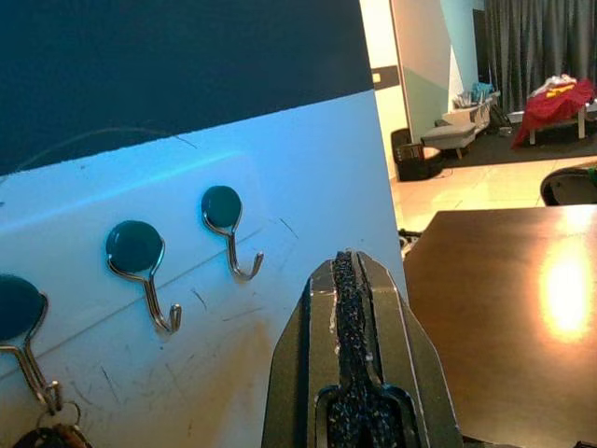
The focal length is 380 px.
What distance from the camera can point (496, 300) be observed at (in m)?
0.531

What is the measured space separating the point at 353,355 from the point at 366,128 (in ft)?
0.604

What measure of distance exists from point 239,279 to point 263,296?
16 millimetres

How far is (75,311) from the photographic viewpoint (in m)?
0.108

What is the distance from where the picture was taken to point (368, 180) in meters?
0.236

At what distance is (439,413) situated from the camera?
0.206 feet

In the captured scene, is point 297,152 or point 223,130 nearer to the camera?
point 223,130

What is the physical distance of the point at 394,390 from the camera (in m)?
0.066

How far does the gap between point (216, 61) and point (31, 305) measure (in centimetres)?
10.4

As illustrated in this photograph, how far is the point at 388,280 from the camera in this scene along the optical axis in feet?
0.287

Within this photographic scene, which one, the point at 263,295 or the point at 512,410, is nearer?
the point at 263,295

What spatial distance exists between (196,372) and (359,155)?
0.489ft

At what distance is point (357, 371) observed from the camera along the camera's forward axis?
2.71 inches

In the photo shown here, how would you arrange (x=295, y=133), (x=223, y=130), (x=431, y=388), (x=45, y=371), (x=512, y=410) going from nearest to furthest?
(x=431, y=388)
(x=45, y=371)
(x=223, y=130)
(x=295, y=133)
(x=512, y=410)

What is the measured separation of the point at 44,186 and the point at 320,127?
5.11 inches

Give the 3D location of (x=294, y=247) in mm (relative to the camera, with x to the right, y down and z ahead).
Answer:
(-3, 12, 179)

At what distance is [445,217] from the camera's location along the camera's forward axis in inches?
34.57

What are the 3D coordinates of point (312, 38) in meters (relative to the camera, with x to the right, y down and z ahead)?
(0.006, -0.092, 0.193)

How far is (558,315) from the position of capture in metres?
0.470

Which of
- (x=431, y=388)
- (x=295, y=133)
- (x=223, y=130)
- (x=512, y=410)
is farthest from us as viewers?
(x=512, y=410)

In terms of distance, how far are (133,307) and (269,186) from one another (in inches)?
2.93

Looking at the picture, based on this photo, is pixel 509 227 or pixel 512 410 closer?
pixel 512 410

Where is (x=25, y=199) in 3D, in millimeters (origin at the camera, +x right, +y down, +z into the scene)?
(-72, -6, 99)
